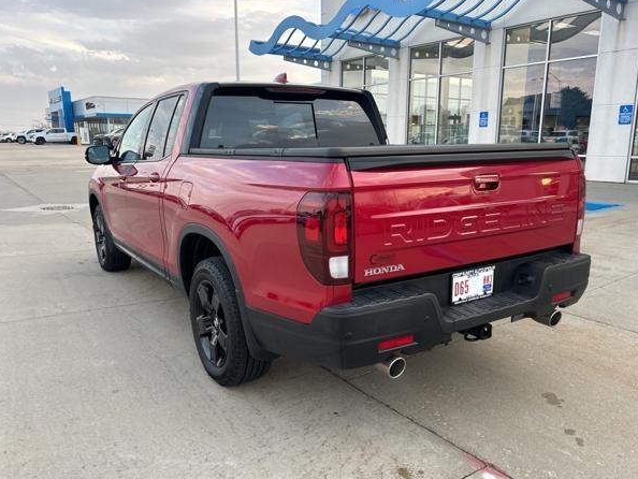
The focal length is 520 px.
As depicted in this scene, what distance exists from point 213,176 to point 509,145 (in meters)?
1.72

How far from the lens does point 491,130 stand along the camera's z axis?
55.1 ft

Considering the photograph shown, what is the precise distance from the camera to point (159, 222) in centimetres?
397

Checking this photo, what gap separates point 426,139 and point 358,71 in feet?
16.8

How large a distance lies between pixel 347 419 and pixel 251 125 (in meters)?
2.20

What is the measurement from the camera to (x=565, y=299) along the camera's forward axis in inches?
123

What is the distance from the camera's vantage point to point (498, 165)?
2.80 metres

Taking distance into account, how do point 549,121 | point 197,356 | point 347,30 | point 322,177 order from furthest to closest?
point 347,30
point 549,121
point 197,356
point 322,177

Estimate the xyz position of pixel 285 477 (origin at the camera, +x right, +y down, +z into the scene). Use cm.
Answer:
(-16, 111, 243)

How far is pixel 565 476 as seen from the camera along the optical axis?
243 centimetres

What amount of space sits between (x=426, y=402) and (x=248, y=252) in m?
1.40

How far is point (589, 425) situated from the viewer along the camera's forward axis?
112 inches

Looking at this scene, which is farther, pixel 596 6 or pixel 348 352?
pixel 596 6

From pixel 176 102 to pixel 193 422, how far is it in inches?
95.3

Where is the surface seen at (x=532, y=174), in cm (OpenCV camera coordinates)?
(120, -37, 294)

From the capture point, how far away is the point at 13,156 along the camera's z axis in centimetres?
3283

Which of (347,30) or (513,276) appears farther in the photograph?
(347,30)

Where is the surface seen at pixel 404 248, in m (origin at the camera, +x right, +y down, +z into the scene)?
(0.41, 0.04, 2.49)

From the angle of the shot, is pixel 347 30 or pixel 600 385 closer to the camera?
pixel 600 385

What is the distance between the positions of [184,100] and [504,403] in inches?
119

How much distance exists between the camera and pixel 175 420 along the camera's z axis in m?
2.91

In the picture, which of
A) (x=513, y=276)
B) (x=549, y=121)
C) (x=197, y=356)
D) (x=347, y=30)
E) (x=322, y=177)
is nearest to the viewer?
(x=322, y=177)

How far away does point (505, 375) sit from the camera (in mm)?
3437
